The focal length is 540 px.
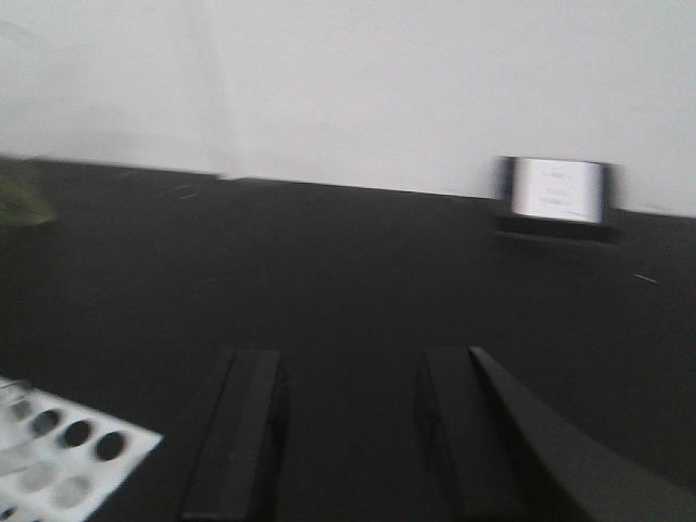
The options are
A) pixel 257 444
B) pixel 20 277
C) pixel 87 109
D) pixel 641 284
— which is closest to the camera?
pixel 257 444

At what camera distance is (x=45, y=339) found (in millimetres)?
608

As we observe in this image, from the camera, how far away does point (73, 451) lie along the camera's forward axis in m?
0.375

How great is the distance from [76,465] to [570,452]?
0.377m

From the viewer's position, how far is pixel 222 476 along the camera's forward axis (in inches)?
3.11

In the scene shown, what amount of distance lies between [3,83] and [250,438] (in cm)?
111.5

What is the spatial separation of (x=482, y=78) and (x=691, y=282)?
354 millimetres

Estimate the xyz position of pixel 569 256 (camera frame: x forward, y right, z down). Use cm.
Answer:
(67.4, 27.6, 1.3)

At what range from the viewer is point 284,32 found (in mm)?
768

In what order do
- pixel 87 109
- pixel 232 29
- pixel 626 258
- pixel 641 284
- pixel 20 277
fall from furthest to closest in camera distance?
1. pixel 87 109
2. pixel 232 29
3. pixel 20 277
4. pixel 626 258
5. pixel 641 284

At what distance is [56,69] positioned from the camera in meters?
0.920

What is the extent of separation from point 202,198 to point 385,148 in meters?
0.306

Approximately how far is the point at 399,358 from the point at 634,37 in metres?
0.472

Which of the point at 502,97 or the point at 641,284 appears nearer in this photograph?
the point at 641,284

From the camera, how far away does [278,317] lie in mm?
613

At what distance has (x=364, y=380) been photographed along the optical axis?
0.528 meters

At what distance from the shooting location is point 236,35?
79.2 centimetres

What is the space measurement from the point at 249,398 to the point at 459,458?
39 mm

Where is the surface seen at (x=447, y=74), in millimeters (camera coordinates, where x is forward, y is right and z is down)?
(733, 136, -233)

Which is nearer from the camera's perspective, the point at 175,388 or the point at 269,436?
the point at 269,436

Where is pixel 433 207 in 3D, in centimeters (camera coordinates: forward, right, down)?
(80.0, 12.8, -5.7)

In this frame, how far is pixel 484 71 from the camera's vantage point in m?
0.715
